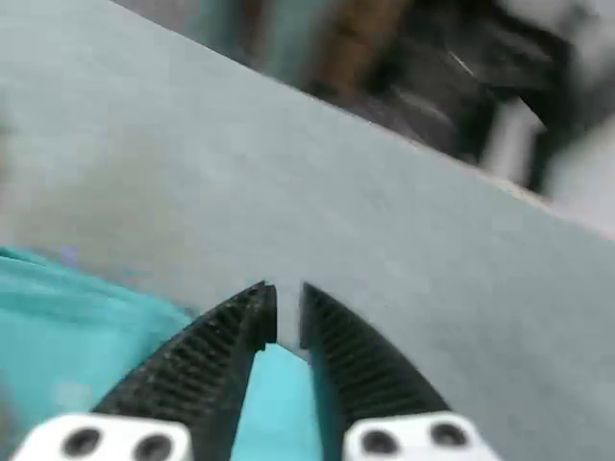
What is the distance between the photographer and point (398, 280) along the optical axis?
0.354m

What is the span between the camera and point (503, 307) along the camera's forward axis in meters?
0.360

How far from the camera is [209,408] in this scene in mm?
84

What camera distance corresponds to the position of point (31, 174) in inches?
13.31

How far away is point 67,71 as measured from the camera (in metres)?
0.373

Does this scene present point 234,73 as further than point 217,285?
Yes

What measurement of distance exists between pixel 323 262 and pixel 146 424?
0.913 ft

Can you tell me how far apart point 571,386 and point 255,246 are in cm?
27.5

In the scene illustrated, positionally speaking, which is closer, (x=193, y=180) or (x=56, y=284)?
(x=56, y=284)

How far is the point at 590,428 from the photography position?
13.34 inches

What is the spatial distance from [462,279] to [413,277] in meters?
0.042

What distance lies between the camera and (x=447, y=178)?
15.41 inches

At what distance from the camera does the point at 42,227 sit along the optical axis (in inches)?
12.83

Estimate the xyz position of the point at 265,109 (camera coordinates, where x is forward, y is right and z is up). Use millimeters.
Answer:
(387, -32, 102)

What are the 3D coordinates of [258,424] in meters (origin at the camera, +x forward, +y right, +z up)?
(0.303, -0.031, -0.138)

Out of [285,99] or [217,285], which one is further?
[285,99]

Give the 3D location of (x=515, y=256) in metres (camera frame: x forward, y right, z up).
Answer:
(0.377, 0.183, -0.027)

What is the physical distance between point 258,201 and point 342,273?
9.0 centimetres

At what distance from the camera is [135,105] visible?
0.371 m

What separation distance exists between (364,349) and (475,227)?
312mm

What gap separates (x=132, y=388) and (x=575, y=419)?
1.221 ft
